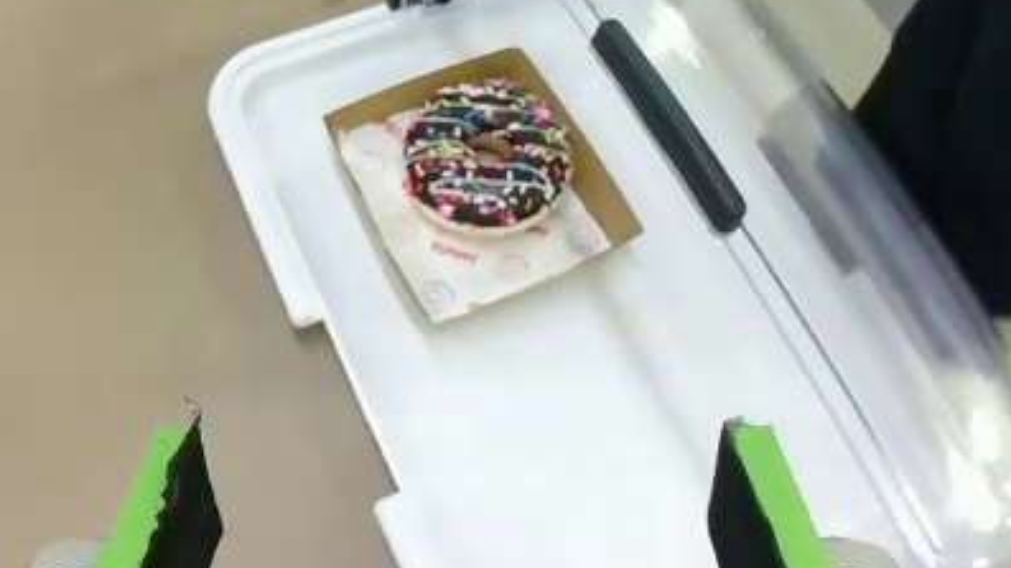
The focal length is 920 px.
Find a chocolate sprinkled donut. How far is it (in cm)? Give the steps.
Location: (485, 146)
Endpoints: (406, 156), (569, 156)
Apparent span = 569 − 406 = 163 px
Real span ≈ 8.9 cm
Depth = focal length × real span / apparent span = 920 × 8.9 / 163 = 50.2 cm
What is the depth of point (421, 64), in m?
0.56
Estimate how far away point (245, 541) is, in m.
0.43
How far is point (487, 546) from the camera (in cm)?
42.4
